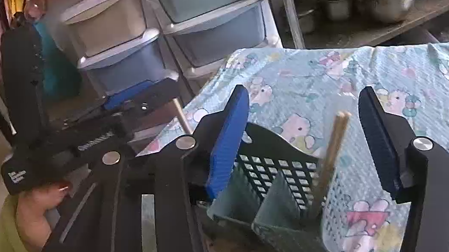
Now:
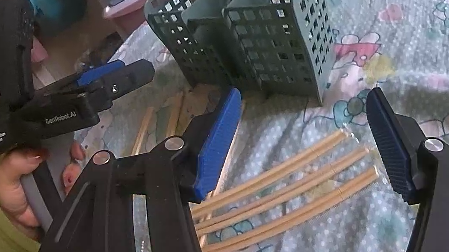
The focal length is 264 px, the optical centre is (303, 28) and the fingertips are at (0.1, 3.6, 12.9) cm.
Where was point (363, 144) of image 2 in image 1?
out of view
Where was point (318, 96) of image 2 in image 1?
out of view
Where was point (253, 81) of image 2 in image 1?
[274, 250]
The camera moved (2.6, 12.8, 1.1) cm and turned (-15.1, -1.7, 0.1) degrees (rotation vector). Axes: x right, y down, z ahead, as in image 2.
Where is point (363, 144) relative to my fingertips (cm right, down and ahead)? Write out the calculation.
In image 1: out of view, so can't triangulate
Estimated depth ≈ 19.1 cm
Right of the camera ≈ 4.8 cm
Down from the camera ≈ 9.3 cm
From the fingertips = (right, down, depth) - fingertips = (4.8, 9.3, 19.1) - (0.1, 3.6, 12.9) = (4.7, 5.7, 6.2) cm
Between the fingers? no
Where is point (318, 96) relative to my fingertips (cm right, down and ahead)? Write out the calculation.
In image 1: out of view, so can't triangulate
Estimated depth ≈ 22.9 cm
Right of the camera ≈ 1.4 cm
Down from the camera ≈ 6.1 cm
From the fingertips = (right, down, depth) - fingertips = (1.4, 6.1, 22.9) - (0.1, 3.6, 12.9) = (1.3, 2.5, 10.0) cm
Between the fingers? no
